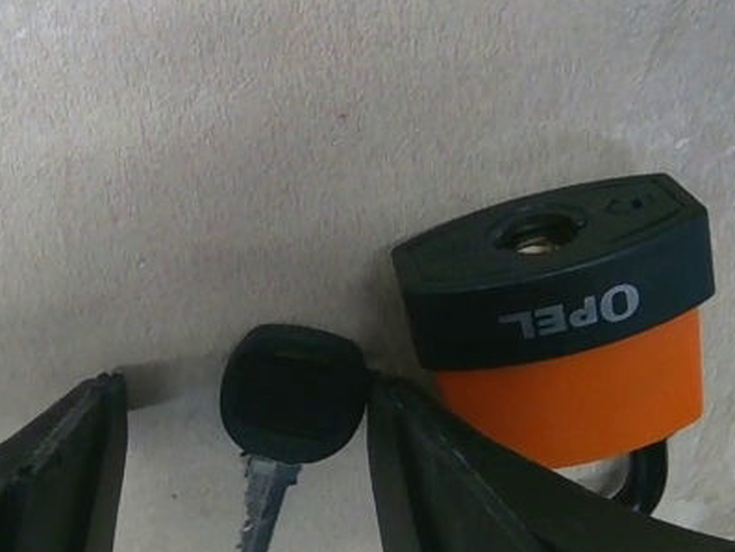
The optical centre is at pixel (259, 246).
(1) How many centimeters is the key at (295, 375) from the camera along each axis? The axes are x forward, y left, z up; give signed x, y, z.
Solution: 14.5, -0.6, -2.3
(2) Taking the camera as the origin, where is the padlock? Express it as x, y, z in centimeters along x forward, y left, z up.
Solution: 11.5, -4.3, -0.6
